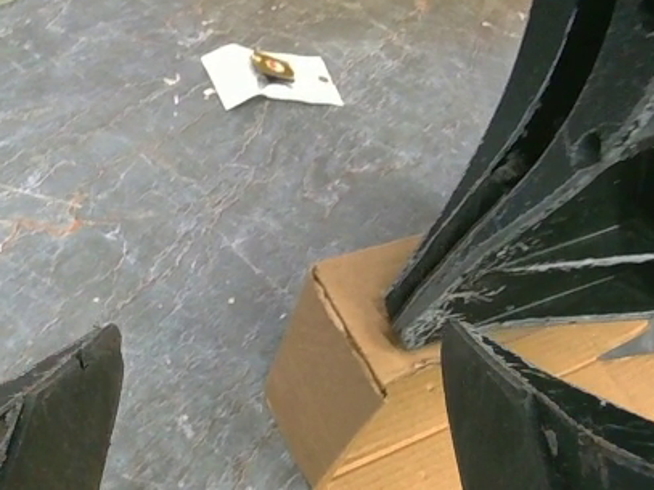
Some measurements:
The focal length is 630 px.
Q1. The spot at (421, 7) or the spot at (322, 216): which one is farther away from the camera? Tell me briefly.
A1. Looks like the spot at (421, 7).

Q2. What distance separates the spot at (203, 69) from the spot at (322, 216)? (in cm) Tell me briefly.
A2. Somewhere around 13.5 cm.

Q3. please estimate depth for the spot at (336, 74)
(in cm) Tell me briefly.
A3. Looks like 44.0 cm.

Q4. Does the spot at (378, 334) or the spot at (203, 69) sit farther from the camera? Tell me briefly.
A4. The spot at (203, 69) is further.

Q5. Give an estimate of the distance between the spot at (421, 7) and the spot at (378, 334). (in cm) Tell me briefly.
A5. The distance is about 40.1 cm.

Q6. Distance of the spot at (643, 392) from the lens? (in cm) Tell me briefly.
A6. Approximately 33.0 cm.

Q7. Estimate depth: the spot at (646, 137). (in cm) Tell me briefly.
A7. 15.0 cm.

Q8. The spot at (336, 74) and the spot at (646, 137): distance? (in cm) Tell me briefly.
A8. Just about 31.2 cm.

